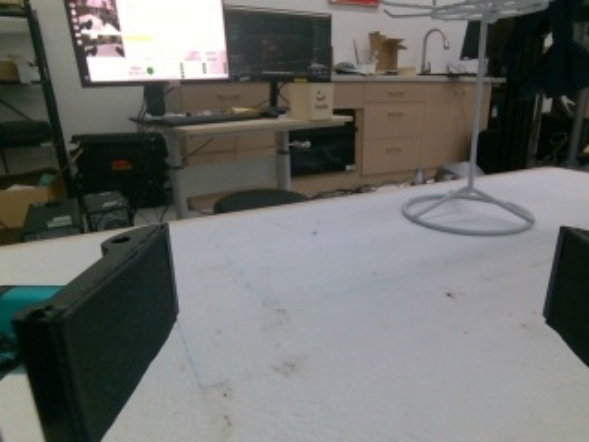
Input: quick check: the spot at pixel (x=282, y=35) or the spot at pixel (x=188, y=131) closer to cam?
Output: That's the spot at pixel (x=188, y=131).
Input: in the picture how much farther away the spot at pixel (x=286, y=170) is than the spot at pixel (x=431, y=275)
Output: Approximately 1.9 meters.
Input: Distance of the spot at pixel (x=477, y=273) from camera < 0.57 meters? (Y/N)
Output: Y.
